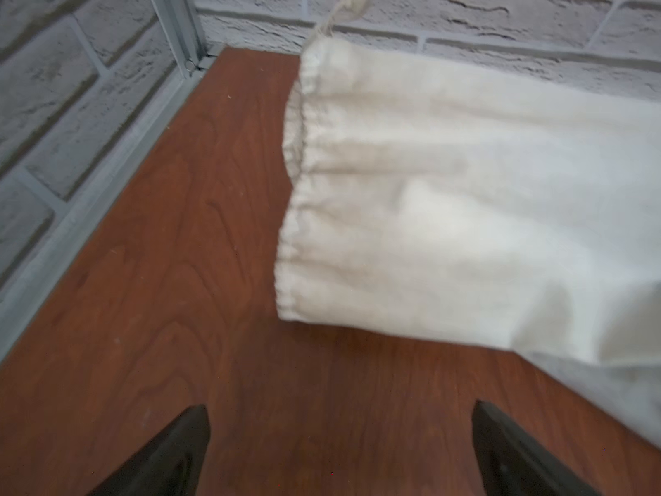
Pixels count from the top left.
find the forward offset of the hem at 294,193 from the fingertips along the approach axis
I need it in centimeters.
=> 9.3 centimeters
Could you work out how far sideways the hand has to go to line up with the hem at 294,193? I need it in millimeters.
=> left 27 millimeters
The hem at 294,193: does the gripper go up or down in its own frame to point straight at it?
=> up
